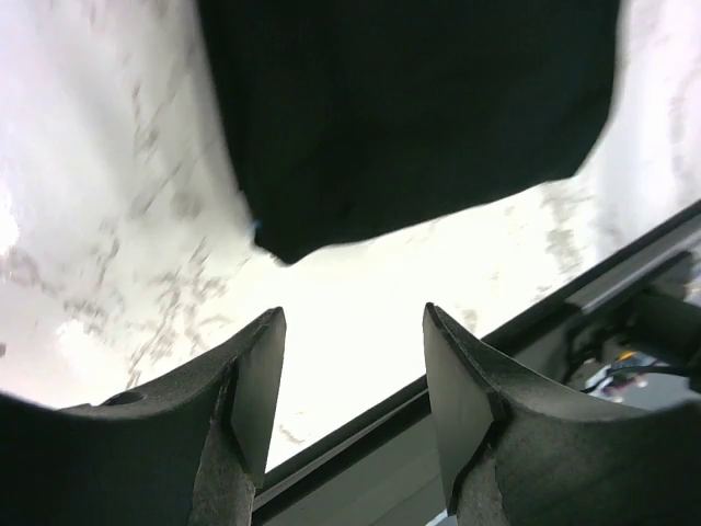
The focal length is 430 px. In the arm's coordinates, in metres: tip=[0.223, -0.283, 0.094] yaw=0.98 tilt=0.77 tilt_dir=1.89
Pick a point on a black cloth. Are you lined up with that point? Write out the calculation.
Black cloth: at (378, 117)
Going straight down, the gripper lands at: (272, 262)
Gap right in the picture: about 0.052 m
Gap up in the picture: about 0.068 m
Picture right, in the arm's axes = (cos(yaw), sin(yaw)) = (cos(0.98), sin(0.98)) = (0.557, 0.830)
Picture up, in the arm's axes = (-sin(yaw), cos(yaw)) = (-0.830, 0.557)
Move = gap right * picture right + gap up * picture up = 0.052 * (0.557, 0.830) + 0.068 * (-0.830, 0.557) = (-0.027, 0.081) m
Target = tip + move = (0.223, -0.283) + (-0.027, 0.081) = (0.196, -0.202) m
Distance to move = sqrt((-0.027)^2 + 0.081^2) = 0.085 m
Lined up (within 0.02 m)? 0.085 >= 0.02, so no
